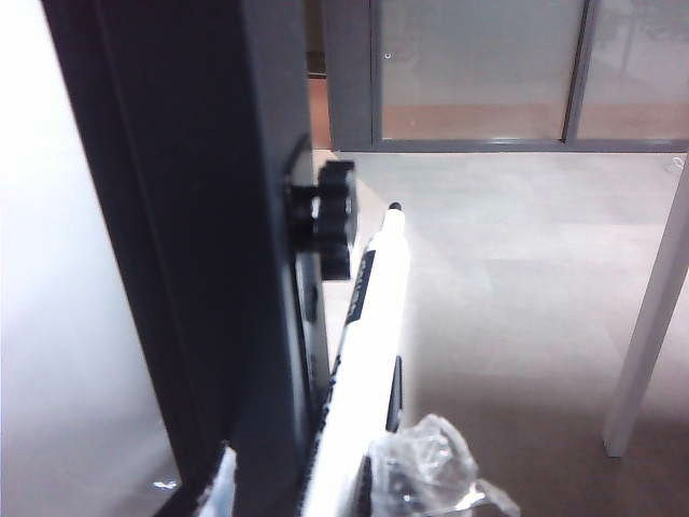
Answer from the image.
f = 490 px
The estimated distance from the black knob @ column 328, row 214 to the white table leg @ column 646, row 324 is 98.4 centimetres.
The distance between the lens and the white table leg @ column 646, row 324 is 89.6 centimetres.
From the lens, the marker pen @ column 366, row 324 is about 13.5 centimetres away.
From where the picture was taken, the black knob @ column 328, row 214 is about 8.6 centimetres away.
